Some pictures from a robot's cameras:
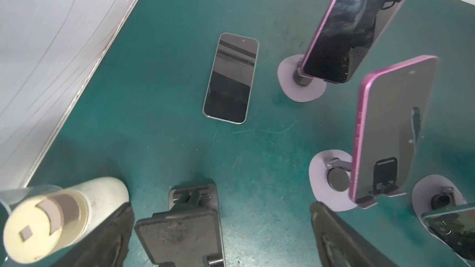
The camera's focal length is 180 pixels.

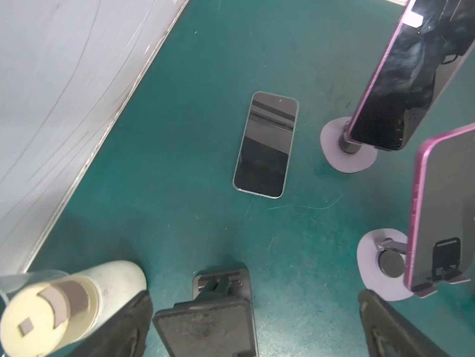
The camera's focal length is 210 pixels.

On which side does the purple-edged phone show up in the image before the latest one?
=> right
